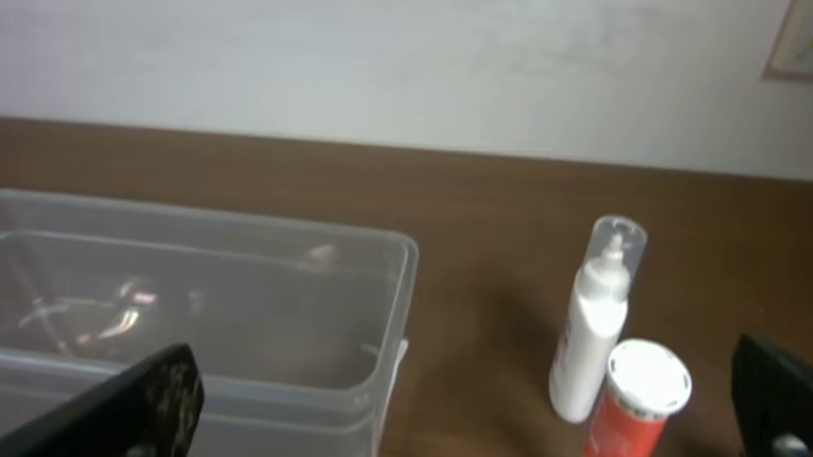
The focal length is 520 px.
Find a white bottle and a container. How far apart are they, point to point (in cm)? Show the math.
White bottle: pixel (598, 305), depth ≈ 29.8 cm
Container: pixel (89, 280), depth ≈ 39.3 cm
Gap across the image ≈ 36.4 cm
Depth gap = 39.3 - 29.8 = 9.5 cm
Distance = √(gap across the image² + depth gap²) = √(36.4² + 9.5²) = 37.6 cm
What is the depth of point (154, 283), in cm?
39.4
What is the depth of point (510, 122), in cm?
63.5
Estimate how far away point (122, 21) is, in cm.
59.8
